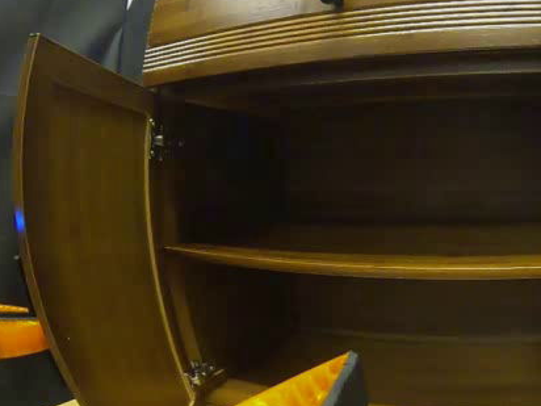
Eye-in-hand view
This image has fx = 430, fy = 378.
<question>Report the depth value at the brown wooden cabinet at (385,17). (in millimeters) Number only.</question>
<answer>349</answer>
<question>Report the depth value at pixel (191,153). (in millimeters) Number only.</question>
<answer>612</answer>
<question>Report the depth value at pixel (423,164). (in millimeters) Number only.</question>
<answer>746</answer>
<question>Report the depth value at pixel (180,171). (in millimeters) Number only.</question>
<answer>595</answer>
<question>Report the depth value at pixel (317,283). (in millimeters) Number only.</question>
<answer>900</answer>
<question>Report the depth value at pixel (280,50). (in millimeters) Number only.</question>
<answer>408</answer>
